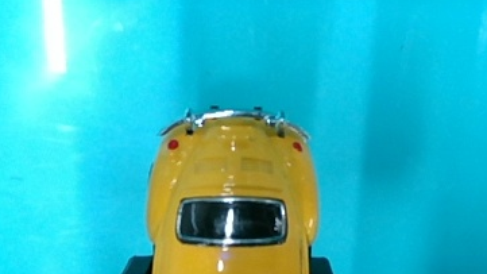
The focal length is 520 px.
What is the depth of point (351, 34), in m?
0.217
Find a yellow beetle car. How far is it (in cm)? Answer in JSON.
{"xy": [232, 204], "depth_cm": 12.0}
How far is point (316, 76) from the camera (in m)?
0.218
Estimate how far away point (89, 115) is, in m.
0.206
